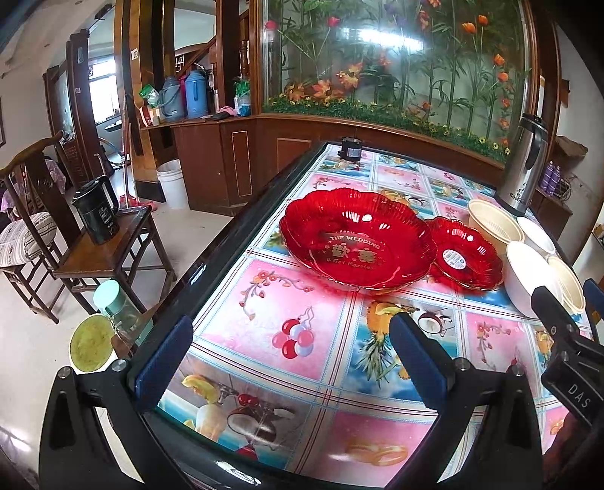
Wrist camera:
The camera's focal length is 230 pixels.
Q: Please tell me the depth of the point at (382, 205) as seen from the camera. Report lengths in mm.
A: 336 mm
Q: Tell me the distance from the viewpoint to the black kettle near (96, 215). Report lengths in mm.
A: 680 mm
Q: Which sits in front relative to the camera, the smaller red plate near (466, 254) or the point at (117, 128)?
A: The smaller red plate near (466, 254)
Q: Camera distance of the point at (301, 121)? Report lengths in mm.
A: 1268 mm
